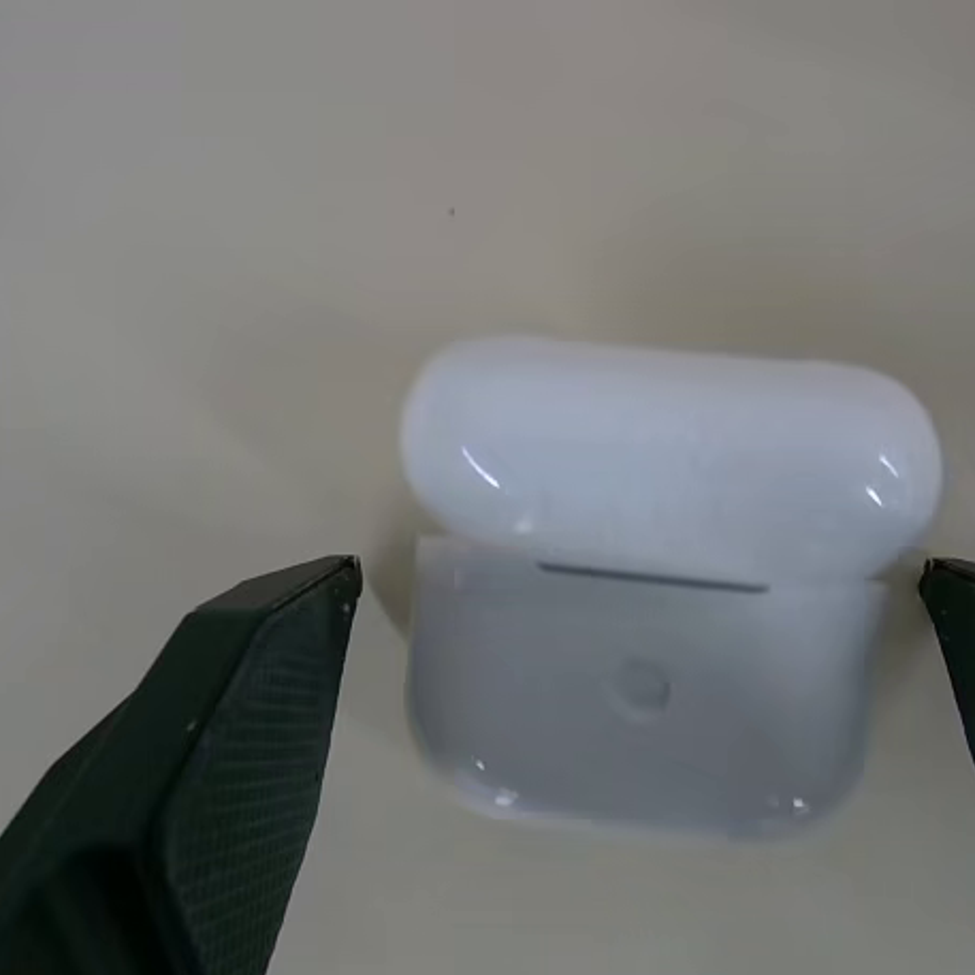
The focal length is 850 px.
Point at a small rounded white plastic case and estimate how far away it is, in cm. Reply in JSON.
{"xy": [645, 617], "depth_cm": 8.4}
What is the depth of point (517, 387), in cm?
7.4
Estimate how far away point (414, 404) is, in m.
0.077
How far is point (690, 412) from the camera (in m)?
0.074
